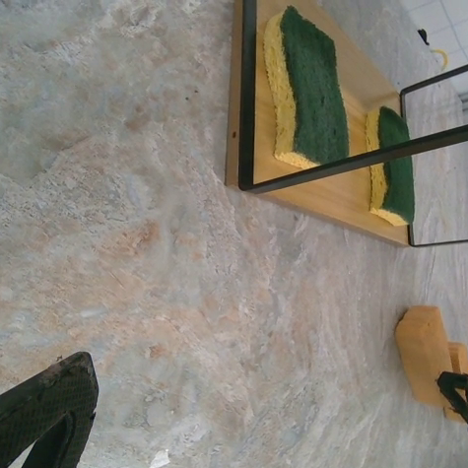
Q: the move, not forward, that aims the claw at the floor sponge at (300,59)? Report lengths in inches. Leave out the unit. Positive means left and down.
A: -0.6, -2.4
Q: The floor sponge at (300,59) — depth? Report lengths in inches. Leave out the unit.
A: 10.9
